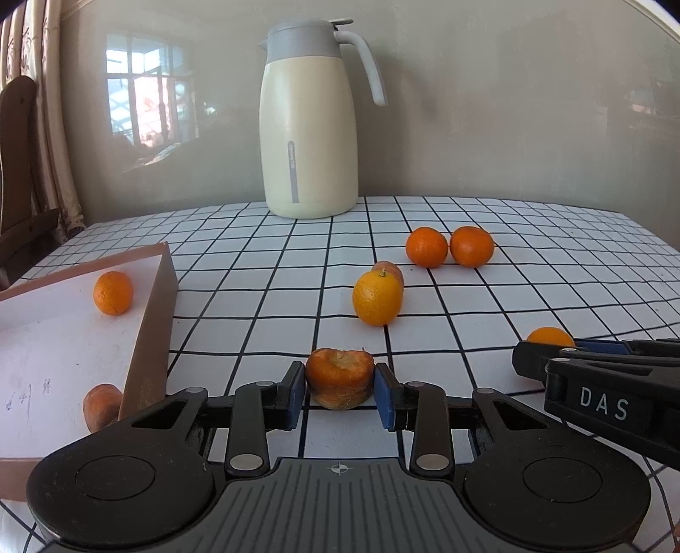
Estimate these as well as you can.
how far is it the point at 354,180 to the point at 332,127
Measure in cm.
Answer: About 8.5 centimeters
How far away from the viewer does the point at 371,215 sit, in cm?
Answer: About 41.7 centimeters
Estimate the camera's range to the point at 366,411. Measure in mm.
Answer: About 158 millimeters
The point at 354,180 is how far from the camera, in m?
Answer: About 0.421 meters
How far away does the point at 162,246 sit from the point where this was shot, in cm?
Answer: About 24.9 centimeters
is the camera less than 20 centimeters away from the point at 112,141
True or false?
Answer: False
